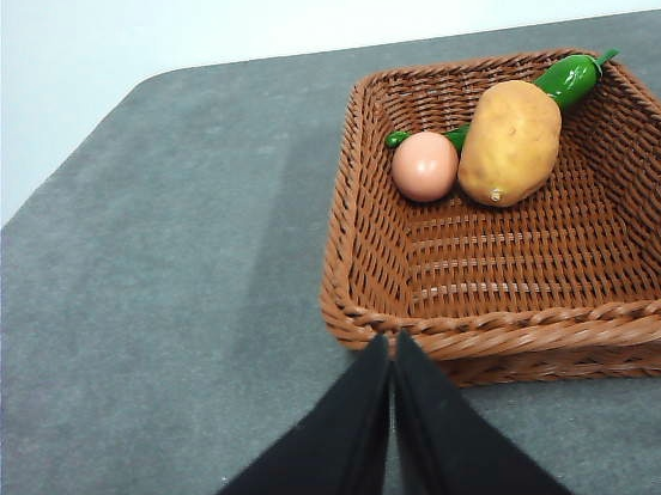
How wide is the tan potato at (x=511, y=140) from the gripper's point of view (metres)? A rough figure will do. Format: JSON
Answer:
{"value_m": 0.05}
